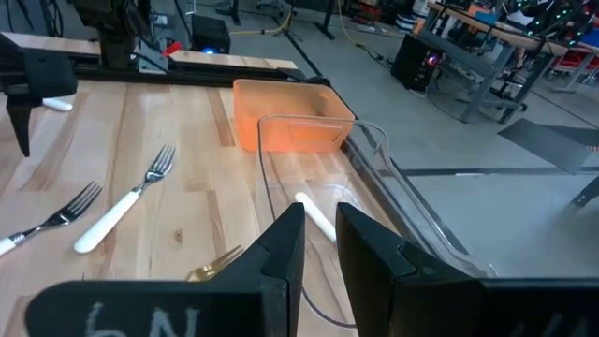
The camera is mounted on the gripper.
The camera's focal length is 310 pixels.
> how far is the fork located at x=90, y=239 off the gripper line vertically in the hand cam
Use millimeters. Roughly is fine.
down 115 mm
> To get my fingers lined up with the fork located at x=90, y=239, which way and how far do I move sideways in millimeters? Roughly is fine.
left 213 mm
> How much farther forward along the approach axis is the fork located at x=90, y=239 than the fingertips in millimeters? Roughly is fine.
155 mm
